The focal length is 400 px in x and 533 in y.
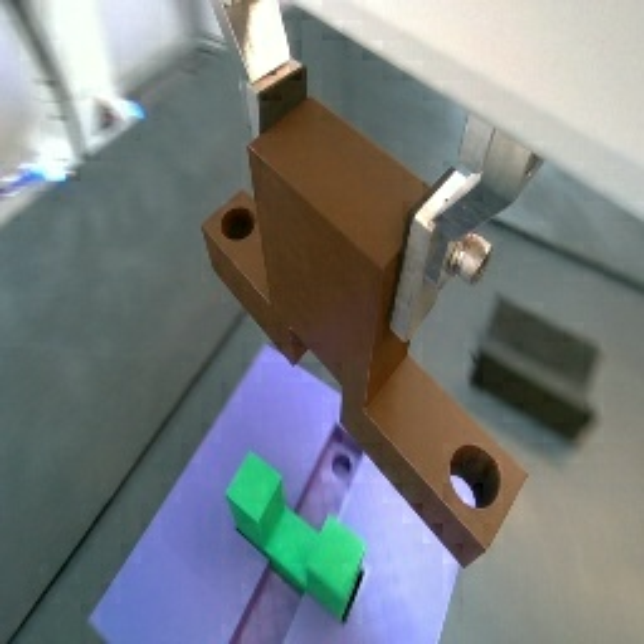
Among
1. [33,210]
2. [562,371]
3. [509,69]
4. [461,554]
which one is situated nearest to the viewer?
[509,69]

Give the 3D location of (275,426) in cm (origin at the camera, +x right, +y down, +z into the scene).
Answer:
(-3.7, 7.2, 37.2)

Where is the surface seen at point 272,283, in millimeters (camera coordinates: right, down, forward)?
(-19, -15, 186)

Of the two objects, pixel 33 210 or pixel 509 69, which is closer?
pixel 509 69

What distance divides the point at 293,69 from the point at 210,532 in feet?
0.919

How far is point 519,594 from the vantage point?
34.8 centimetres

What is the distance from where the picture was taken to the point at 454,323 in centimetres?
50.1

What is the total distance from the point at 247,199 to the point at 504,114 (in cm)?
19.4

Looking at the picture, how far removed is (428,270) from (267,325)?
4.99 inches

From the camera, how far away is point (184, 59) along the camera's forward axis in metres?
0.928

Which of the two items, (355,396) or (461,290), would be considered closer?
(355,396)

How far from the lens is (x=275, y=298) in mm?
193

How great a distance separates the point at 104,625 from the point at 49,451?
0.133 m

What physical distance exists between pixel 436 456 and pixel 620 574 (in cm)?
31.9

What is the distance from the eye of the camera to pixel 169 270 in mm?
441

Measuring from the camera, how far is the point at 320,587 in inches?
10.65

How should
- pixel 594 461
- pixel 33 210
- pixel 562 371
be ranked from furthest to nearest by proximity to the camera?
pixel 562 371, pixel 594 461, pixel 33 210

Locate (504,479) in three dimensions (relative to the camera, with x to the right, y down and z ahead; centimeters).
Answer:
(8.0, 4.9, 16.6)

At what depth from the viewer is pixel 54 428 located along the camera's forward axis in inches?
14.07

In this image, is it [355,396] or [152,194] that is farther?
[152,194]

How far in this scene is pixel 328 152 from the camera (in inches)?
5.63

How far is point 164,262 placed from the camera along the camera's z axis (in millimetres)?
437

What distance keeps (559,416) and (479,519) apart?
0.313 m
